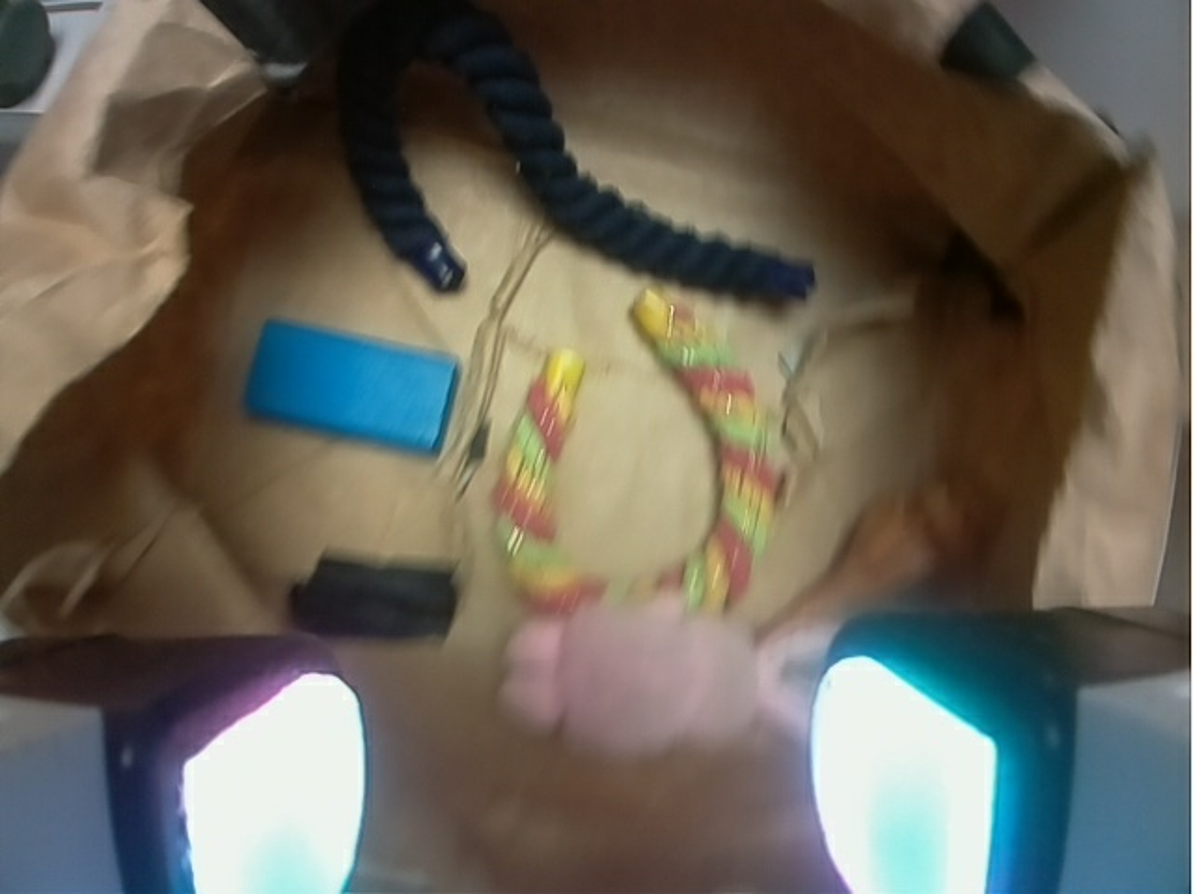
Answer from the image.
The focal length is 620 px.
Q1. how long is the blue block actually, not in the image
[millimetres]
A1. around 63 millimetres

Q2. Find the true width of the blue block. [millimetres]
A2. around 32 millimetres

